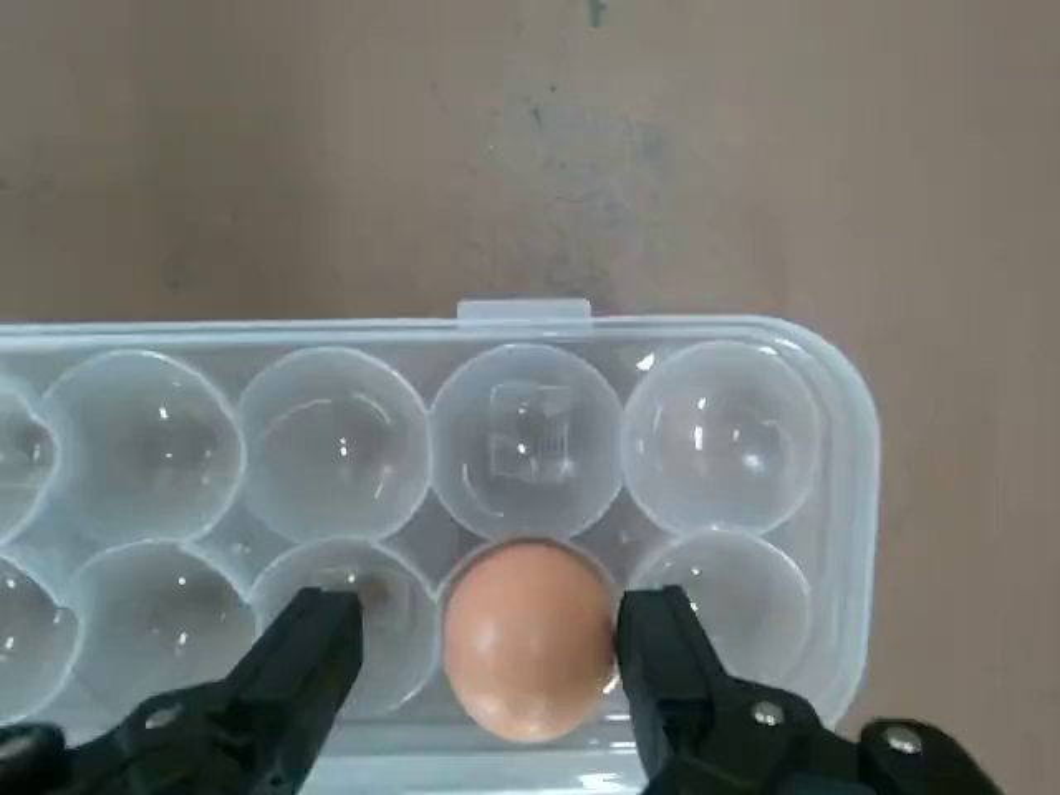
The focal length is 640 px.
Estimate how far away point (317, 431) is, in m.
0.166
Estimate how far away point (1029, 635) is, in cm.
19.0
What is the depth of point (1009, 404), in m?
0.183
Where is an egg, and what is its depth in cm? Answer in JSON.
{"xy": [532, 611], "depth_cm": 14.4}
